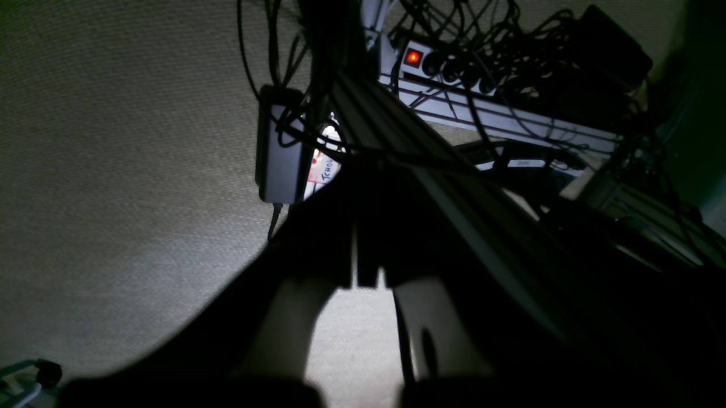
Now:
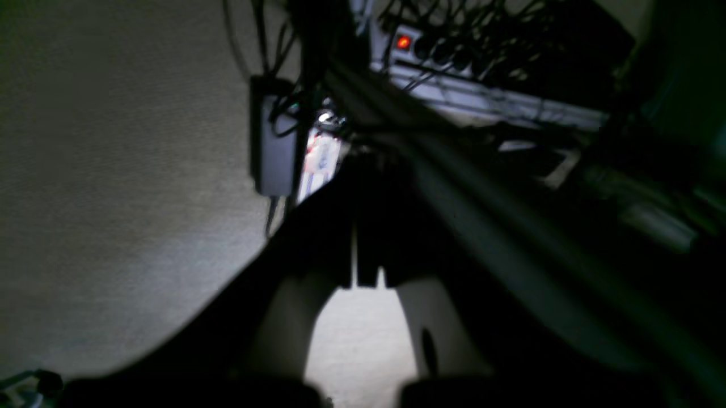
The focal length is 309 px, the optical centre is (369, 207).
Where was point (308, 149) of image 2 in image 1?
[314, 160]
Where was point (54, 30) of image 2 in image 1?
[76, 35]
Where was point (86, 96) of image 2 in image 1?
[103, 99]
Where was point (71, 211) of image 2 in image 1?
[82, 208]
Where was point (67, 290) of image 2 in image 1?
[73, 284]
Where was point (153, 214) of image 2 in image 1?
[161, 215]
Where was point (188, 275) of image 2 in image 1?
[191, 276]
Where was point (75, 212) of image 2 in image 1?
[85, 209]
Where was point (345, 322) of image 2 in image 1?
[342, 332]
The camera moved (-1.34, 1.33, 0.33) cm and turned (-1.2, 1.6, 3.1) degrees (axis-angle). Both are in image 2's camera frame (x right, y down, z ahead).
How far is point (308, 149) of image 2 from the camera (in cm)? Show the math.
Match in image 1: (314, 160)
Lens distortion: small
With the camera's turn undone = (314, 160) rotated by (1.2, -1.6, -3.1) degrees = (302, 156)
Disparity in y = 156 - 149 = 7 px, too small to triangulate
Depth by eye: about 54.2 cm
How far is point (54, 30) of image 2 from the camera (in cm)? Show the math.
Match in image 1: (76, 35)
Lens distortion: too large to triangulate
Depth by eye: about 48.2 cm
